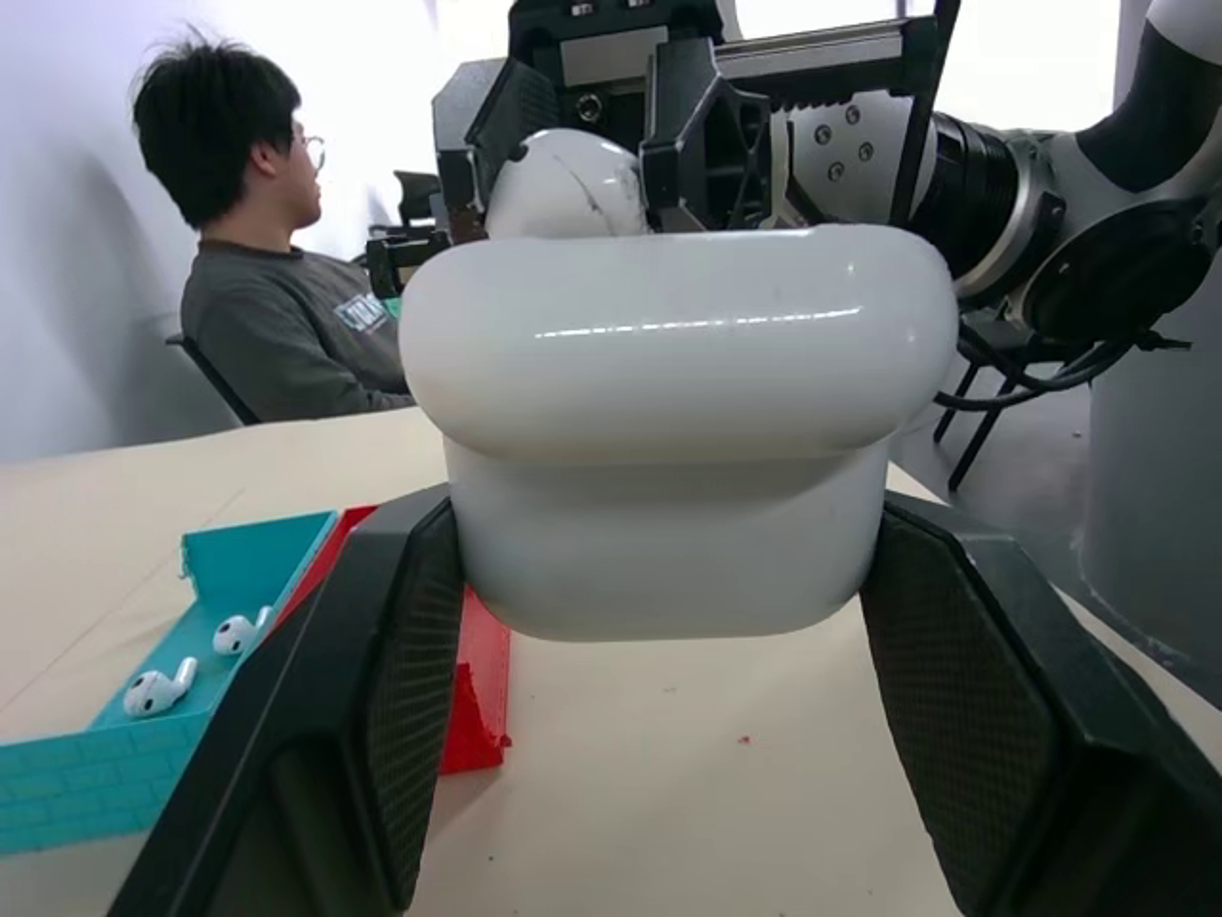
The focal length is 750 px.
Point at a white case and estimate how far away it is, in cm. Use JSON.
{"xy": [669, 419], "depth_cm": 7.1}
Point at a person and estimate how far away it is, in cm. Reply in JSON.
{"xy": [258, 285], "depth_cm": 95.8}
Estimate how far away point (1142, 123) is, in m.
0.25
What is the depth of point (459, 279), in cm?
7.5
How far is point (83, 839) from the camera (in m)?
0.24
